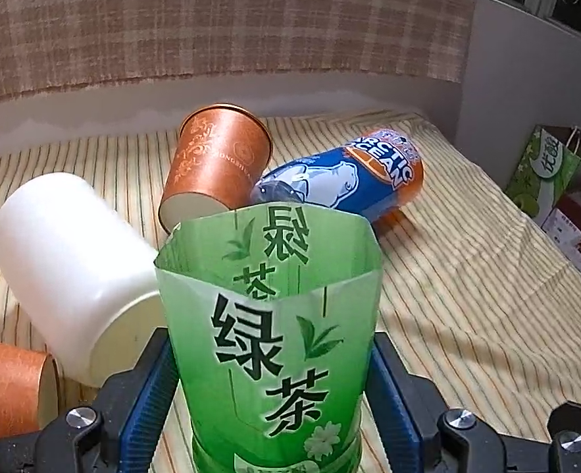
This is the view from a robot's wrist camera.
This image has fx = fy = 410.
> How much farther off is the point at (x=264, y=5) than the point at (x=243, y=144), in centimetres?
5.9 centimetres
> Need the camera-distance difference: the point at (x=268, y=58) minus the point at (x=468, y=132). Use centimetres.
-21.8 centimetres
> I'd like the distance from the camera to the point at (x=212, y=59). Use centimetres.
34.4 centimetres
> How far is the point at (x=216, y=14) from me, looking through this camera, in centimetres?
31.5 centimetres
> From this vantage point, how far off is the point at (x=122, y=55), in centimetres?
30.3 centimetres
